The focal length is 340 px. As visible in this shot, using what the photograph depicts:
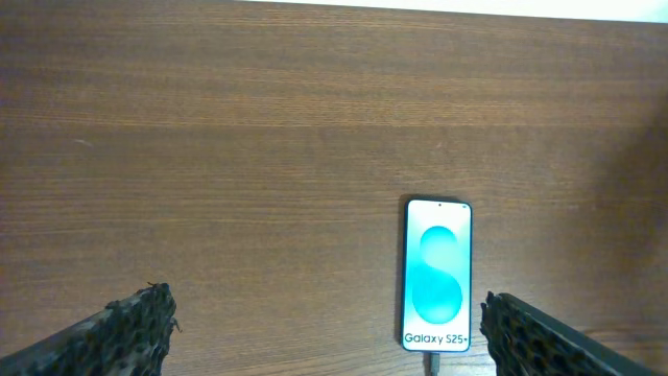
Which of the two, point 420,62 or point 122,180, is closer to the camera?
point 122,180

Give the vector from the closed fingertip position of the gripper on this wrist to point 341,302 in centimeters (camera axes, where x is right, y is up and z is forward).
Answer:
(0.8, -8.5, 25.8)

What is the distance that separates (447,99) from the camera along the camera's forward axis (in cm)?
40.4

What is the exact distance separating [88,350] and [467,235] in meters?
0.364

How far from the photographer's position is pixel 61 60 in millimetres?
349

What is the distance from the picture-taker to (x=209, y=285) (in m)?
0.338

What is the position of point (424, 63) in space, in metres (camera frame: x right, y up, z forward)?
(0.108, 0.151, 0.407)

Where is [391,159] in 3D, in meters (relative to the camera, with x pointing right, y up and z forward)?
(0.065, 0.033, 0.384)

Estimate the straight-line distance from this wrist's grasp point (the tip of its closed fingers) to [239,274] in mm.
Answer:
271

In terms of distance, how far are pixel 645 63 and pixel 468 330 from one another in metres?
0.435

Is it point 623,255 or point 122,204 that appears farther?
point 623,255

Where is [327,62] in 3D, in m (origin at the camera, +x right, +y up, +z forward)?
(-0.009, 0.145, 0.390)

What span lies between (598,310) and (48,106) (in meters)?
0.643

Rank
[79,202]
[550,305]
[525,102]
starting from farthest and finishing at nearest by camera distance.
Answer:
1. [525,102]
2. [550,305]
3. [79,202]

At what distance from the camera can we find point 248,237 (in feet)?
1.148

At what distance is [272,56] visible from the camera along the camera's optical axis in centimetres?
38.1

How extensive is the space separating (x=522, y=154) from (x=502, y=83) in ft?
0.301

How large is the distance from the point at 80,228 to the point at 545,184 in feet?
1.676

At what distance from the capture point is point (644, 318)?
15.72 inches

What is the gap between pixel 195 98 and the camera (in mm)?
363

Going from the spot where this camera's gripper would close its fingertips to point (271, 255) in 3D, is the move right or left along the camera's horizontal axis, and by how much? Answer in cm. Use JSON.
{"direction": "left", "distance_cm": 6.4}

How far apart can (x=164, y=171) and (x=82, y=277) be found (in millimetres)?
125

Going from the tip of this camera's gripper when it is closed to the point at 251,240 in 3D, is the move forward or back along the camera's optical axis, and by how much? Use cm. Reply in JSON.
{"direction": "forward", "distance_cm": 25.4}

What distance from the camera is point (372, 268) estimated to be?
1.189ft

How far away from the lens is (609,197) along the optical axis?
0.416 meters

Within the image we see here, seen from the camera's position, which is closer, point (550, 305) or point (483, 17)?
point (550, 305)

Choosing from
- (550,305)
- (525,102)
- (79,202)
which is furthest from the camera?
(525,102)
